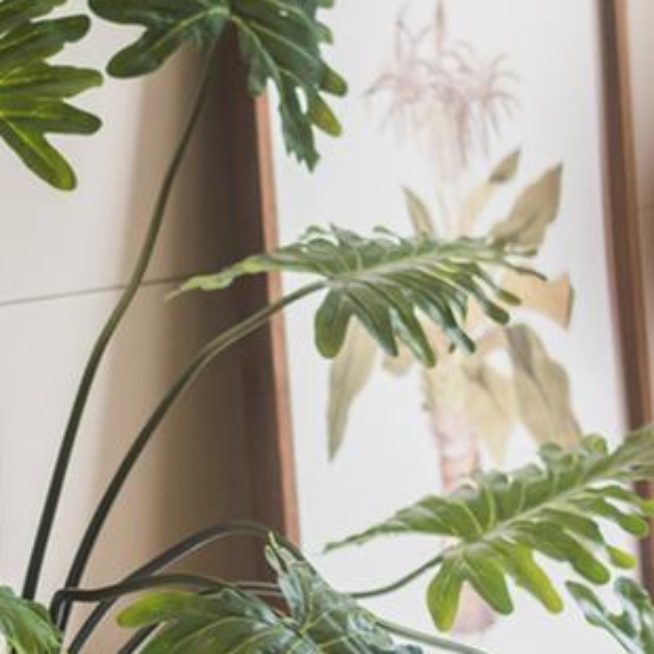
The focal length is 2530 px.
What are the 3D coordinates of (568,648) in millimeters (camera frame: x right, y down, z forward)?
(228, 305, 2407)

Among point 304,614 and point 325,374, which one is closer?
point 304,614

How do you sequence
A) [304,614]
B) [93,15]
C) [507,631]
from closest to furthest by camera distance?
[304,614] → [93,15] → [507,631]

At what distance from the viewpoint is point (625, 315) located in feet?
8.12

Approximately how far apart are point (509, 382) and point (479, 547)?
63cm

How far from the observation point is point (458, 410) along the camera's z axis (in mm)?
2262

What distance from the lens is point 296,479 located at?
2072mm

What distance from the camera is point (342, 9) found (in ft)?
7.00

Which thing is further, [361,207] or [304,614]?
[361,207]

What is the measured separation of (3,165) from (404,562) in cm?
55

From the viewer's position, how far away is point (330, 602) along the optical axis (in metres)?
1.56

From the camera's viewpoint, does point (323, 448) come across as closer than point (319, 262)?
No

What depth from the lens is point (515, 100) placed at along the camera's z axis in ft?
7.68

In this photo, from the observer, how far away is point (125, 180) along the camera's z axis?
1969 mm

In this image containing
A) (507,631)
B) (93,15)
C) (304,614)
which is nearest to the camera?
(304,614)

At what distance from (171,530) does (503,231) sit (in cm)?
48

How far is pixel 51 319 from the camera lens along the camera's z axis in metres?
1.92

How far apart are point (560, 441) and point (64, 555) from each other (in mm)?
615

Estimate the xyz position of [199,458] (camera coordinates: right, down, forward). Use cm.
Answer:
(-10, 11, 207)

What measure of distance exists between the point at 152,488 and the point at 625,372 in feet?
2.10

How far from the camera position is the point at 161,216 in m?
1.81

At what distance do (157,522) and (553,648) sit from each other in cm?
52

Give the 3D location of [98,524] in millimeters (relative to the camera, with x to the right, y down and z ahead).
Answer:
(-157, 135, 1727)
